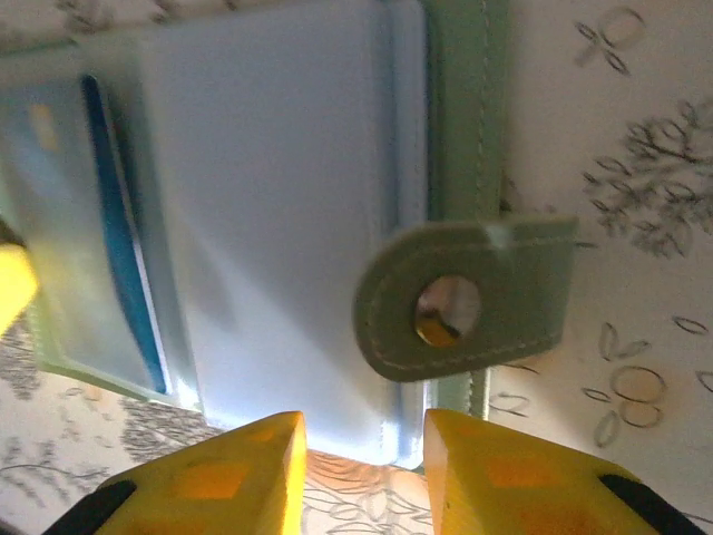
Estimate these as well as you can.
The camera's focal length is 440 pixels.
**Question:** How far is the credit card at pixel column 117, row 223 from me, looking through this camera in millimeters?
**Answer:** Somewhere near 116 mm.

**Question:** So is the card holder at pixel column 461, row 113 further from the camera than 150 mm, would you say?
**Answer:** nope

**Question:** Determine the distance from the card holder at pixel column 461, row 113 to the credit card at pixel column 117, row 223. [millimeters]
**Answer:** 93 mm or so.

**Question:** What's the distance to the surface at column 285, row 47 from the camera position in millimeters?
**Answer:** I'd estimate 86 mm.

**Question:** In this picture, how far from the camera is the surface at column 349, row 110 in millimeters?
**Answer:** 84 mm, roughly.

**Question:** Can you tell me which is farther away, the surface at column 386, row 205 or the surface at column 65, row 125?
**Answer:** The surface at column 65, row 125 sits farther back.

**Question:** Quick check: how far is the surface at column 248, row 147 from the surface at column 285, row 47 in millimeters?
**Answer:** It comes to 22 mm.

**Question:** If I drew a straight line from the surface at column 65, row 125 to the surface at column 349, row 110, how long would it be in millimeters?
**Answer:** 82 mm or so.

